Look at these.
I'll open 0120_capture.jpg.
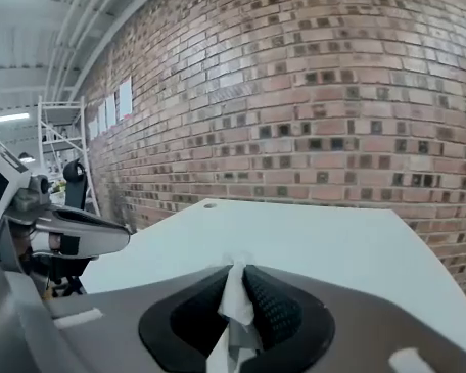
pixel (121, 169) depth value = 120.4 centimetres
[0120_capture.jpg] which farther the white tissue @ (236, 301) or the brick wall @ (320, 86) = the brick wall
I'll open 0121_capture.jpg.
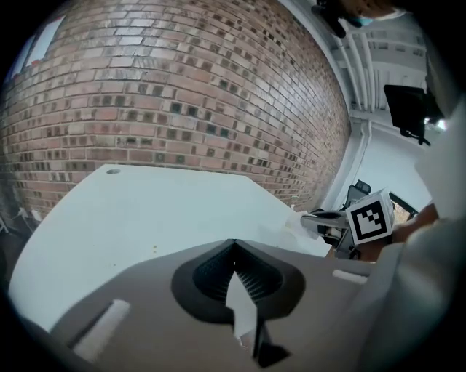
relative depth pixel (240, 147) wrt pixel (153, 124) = 25.8 centimetres
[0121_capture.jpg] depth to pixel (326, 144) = 120.7 centimetres
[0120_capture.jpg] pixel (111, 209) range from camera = 153.1 centimetres
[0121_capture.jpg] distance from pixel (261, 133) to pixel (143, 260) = 79.0 centimetres
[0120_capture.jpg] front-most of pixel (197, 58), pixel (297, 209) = pixel (297, 209)
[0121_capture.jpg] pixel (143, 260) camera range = 12.4 centimetres
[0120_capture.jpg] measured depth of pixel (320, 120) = 47.7 centimetres
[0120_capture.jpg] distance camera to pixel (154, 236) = 42.5 centimetres
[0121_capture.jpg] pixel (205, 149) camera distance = 55.6 centimetres
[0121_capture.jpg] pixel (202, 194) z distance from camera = 36.8 centimetres
